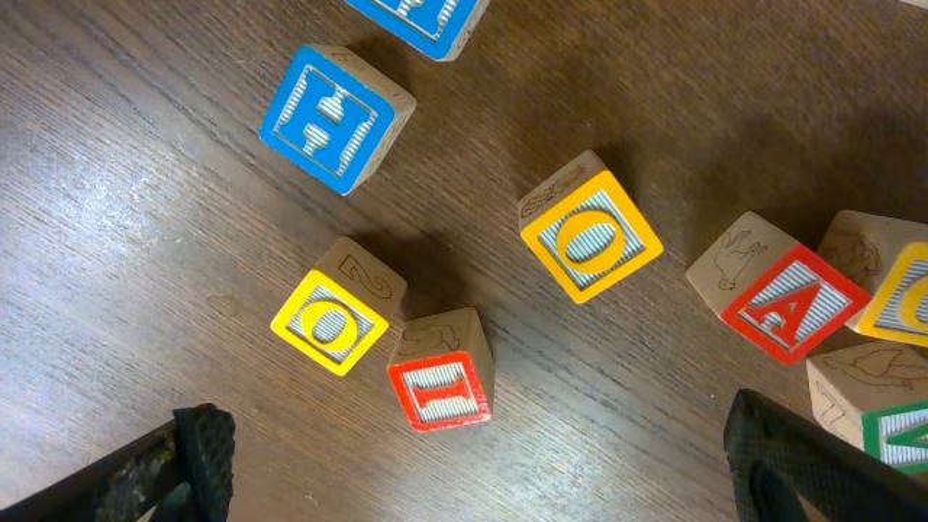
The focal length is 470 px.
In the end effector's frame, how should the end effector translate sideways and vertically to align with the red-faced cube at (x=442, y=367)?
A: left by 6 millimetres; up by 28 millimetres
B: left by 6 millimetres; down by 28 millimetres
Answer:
B
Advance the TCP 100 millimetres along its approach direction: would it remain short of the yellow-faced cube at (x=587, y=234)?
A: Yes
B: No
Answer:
B
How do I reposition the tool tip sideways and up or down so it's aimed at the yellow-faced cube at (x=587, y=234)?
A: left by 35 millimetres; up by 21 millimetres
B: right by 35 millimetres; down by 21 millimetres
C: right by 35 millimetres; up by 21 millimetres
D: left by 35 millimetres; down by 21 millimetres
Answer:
C
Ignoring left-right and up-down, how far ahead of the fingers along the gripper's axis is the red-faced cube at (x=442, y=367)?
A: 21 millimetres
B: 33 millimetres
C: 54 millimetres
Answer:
C
